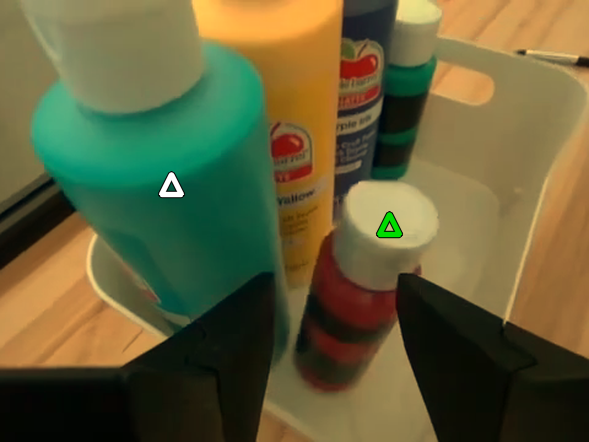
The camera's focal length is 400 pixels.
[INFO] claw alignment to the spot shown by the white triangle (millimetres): 34 left, then 38 up
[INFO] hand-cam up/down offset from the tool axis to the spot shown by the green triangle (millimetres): 20 up
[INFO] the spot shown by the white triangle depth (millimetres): 71
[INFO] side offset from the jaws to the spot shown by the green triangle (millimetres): 13 right
